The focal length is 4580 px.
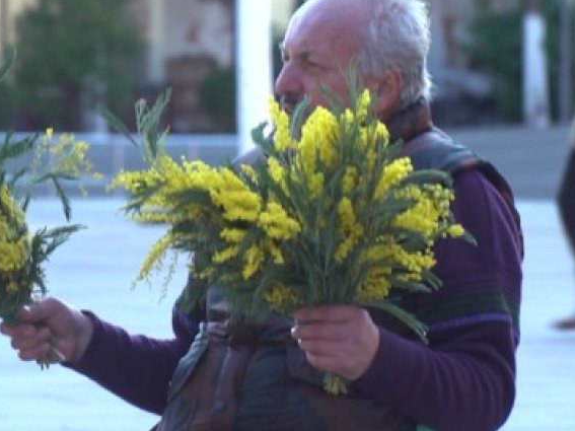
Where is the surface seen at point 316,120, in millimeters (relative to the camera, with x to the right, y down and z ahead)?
(44, -142, 6803)

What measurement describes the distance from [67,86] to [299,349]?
53882mm

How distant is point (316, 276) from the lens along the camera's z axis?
22.1 feet

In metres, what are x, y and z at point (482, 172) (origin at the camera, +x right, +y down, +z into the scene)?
(0.33, -0.07, 7.72)

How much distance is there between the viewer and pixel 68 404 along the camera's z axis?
1629cm

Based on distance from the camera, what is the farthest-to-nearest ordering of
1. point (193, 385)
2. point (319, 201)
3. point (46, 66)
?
point (46, 66) > point (193, 385) > point (319, 201)

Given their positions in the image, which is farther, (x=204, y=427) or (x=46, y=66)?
(x=46, y=66)

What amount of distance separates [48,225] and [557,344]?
11.5 m

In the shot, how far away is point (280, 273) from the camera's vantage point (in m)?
6.74

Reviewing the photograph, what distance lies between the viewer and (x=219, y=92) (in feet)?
224

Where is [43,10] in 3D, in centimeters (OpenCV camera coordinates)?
(-324, -272, 6073)

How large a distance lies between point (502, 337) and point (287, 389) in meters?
0.37

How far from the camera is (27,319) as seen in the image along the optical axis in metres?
7.69

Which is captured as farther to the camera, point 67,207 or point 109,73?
point 109,73

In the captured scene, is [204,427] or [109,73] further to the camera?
[109,73]

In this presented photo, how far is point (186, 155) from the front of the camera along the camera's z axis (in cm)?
741

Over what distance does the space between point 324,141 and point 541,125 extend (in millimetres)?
62004

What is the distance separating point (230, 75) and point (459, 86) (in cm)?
621

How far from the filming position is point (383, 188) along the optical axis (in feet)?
22.1

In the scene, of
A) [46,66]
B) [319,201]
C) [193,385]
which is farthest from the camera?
[46,66]

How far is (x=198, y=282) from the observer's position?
7.16m

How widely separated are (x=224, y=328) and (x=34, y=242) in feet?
1.37

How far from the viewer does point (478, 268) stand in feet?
24.7
